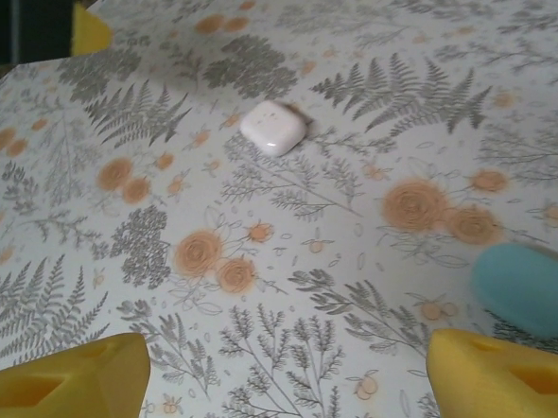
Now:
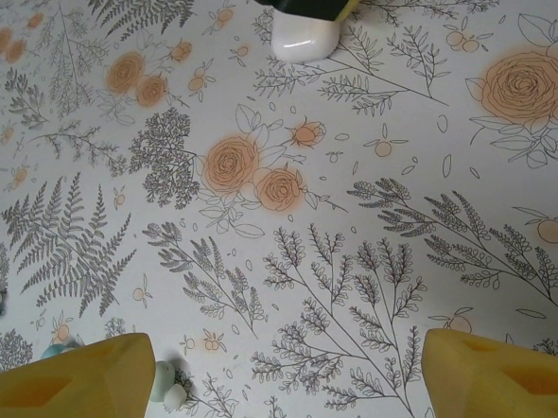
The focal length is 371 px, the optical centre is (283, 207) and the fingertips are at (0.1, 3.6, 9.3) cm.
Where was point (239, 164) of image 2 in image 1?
[205, 254]
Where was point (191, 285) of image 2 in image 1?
[156, 354]
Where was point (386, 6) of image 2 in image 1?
[321, 142]
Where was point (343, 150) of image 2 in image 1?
[286, 247]
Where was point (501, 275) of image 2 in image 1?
[398, 344]
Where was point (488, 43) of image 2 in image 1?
[389, 174]
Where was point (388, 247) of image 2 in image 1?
[317, 322]
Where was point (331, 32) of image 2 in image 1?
[281, 157]
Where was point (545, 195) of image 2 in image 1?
[426, 284]
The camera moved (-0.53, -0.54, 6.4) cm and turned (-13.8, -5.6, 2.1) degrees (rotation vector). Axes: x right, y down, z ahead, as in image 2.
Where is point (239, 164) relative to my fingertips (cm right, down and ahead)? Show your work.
Match in image 1: (205, 254)
Lens distortion: small
With the camera's turn undone = (205, 254) rotated by (13.8, 5.6, -2.1) degrees = (243, 166)
Disparity in x = 243 - 239 = 4 px, too small to triangulate
Depth ≈ 24.1 cm
Right of the camera = (x - centre x) * depth / focal length = (239 - 283) * 24.1 / 371 = -2.9 cm
Down from the camera = (y - centre y) * depth / focal length = (164 - 207) * 24.1 / 371 = -2.8 cm
From the fingertips = (right, down, depth) - fingertips = (-2.9, -2.8, 24.1) - (0.1, 3.6, 9.3) = (-3.0, -6.4, 14.8) cm
If I closed now, would that point be between the fingertips? no
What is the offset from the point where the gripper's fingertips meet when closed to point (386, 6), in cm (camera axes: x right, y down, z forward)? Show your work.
Match in image 1: (321, 142)
Lens distortion: small, but the point shifts too little to triangulate reliably
Depth ≈ 23.5 cm
Right of the camera ≈ 6.6 cm
Down from the camera ≈ -12.9 cm
From the fingertips = (right, down, depth) - fingertips = (6.6, -12.9, 23.5) - (0.1, 3.6, 9.3) = (6.5, -16.5, 14.2) cm
If I closed now, would that point be between the fingertips? no
